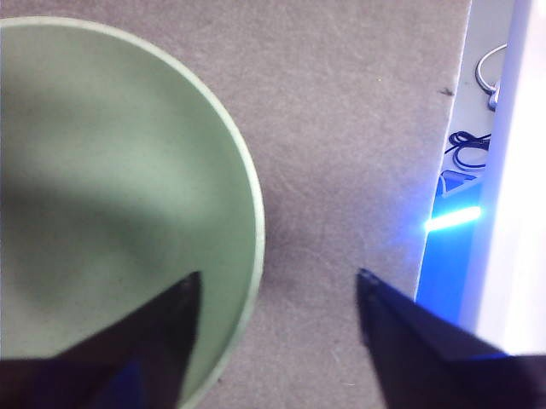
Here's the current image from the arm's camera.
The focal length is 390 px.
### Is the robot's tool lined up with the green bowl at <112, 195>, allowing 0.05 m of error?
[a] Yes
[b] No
[b] No

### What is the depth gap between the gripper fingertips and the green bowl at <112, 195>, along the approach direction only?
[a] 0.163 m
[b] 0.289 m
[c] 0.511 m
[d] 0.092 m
[d] 0.092 m

